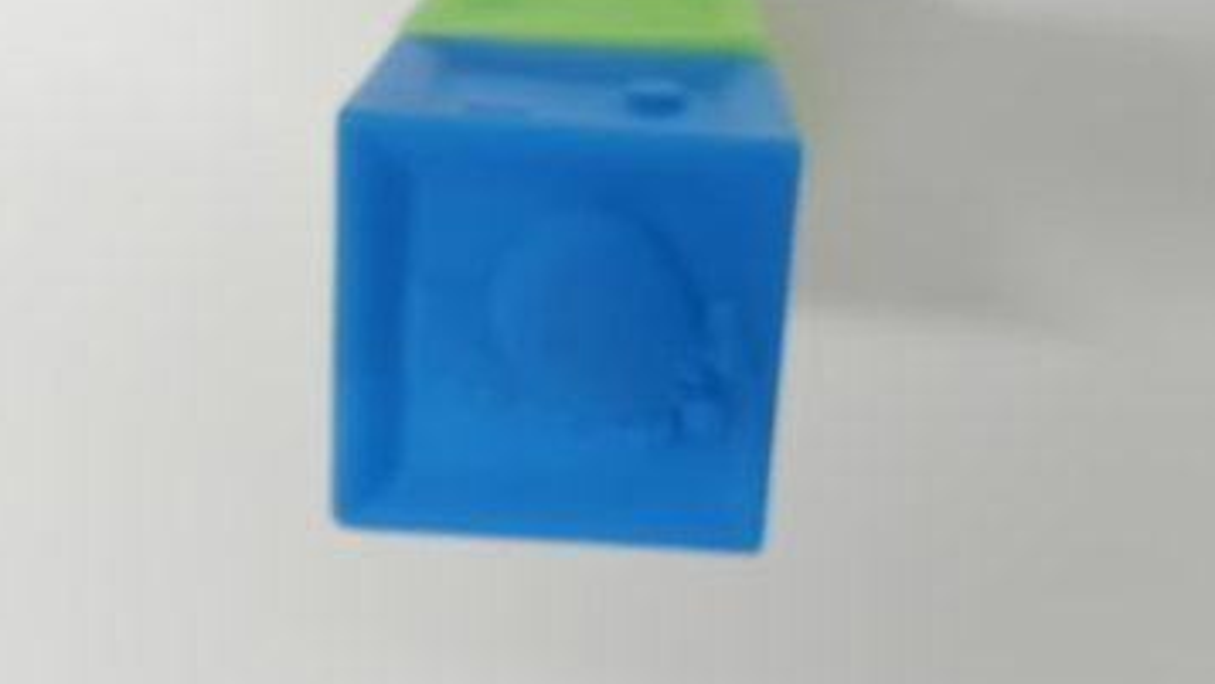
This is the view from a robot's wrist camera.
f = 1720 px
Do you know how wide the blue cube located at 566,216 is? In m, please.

I'd estimate 0.053 meters.

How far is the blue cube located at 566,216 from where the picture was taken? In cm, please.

The depth is 20.2 centimeters.

